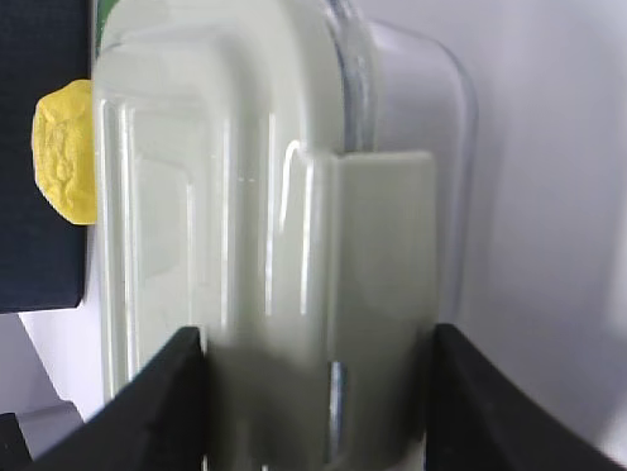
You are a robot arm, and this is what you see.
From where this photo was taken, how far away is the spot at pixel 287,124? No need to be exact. Depth: 92 millimetres.
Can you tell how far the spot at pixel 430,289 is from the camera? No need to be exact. Looks like 103 millimetres.
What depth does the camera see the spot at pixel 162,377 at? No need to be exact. Roughly 95 millimetres from the viewpoint.
